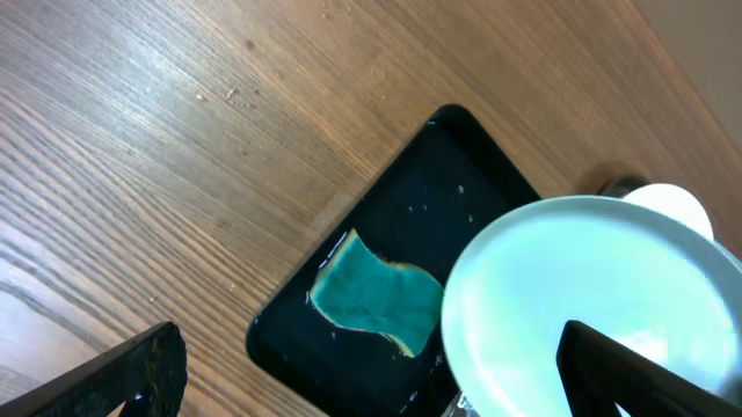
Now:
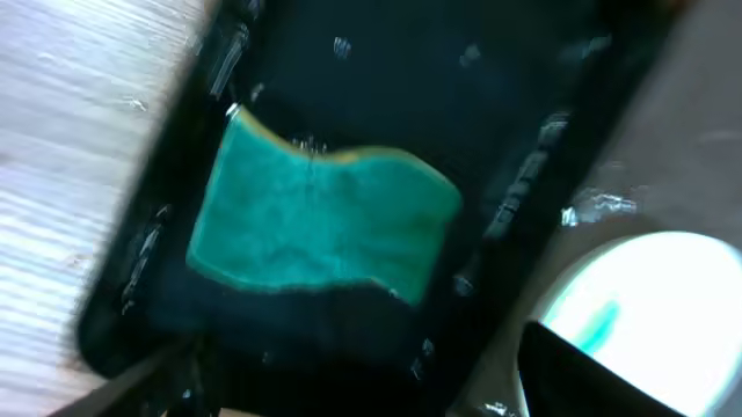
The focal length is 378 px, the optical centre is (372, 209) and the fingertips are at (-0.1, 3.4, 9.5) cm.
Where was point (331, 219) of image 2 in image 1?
[388, 297]
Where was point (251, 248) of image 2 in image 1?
[342, 302]
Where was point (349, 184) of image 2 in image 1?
[400, 281]
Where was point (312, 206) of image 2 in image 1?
[381, 288]
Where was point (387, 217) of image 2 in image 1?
[414, 303]
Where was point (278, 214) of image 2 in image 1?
[363, 288]
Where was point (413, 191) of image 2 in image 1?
[428, 292]
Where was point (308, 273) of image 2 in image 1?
[369, 325]
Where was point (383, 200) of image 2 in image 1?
[415, 293]
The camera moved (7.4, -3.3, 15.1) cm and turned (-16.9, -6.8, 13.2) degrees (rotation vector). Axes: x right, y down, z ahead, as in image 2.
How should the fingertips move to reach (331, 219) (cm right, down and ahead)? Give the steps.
Match in image 1: (388, 297)
Lens distortion: small
Corrected for the turn = (388, 297) rotated by (16.9, 6.8, -13.2) degrees = (439, 174)
Shift in x = 439 − 331 = 108 px
Pixels from centre = 439 − 372 = 67 px
Depth = (focal length × move right − pixels from centre × move ahead) / shift = (378 × 7.4 − 67 × 15.1) / 108 = (2797.2 − 1011.7) / 108 = 1785.5 / 108 = 16.5 cm
Right of the camera = (x − centre x) × depth / focal length = (331 − 372) × 16.5 / 378 = -1.8 cm
Down from the camera = (y − centre y) × depth / focal length = (219 − 209) × 16.5 / 378 = 0.4 cm
Offset = (right, down, depth) − fingertips = (-1.8, 0.4, 16.5) − (-0.1, 3.4, 9.5) = (-1.7, -3.0, 7.0) cm
Is that point where the fingertips would close? no
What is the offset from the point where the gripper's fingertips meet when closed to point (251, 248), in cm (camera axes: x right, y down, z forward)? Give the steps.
Match in image 1: (342, 302)
Lens distortion: small
Corrected for the turn = (342, 302) rotated by (16.9, 6.8, -13.2) degrees = (396, 189)
Shift in x = 396 − 251 = 145 px
Pixels from centre = 396 − 372 = 24 px
Depth = (focal length × move right − pixels from centre × move ahead) / shift = (378 × 7.4 − 24 × 15.1) / 145 = (2797.2 − 362.4) / 145 = 2434.8 / 145 = 16.8 cm
Right of the camera = (x − centre x) × depth / focal length = (251 − 372) × 16.8 / 378 = -5.4 cm
Down from the camera = (y − centre y) × depth / focal length = (248 − 209) × 16.8 / 378 = 1.7 cm
Offset = (right, down, depth) − fingertips = (-5.4, 1.7, 16.8) − (-0.1, 3.4, 9.5) = (-5.3, -1.7, 7.3) cm
Is that point where the fingertips would close? no
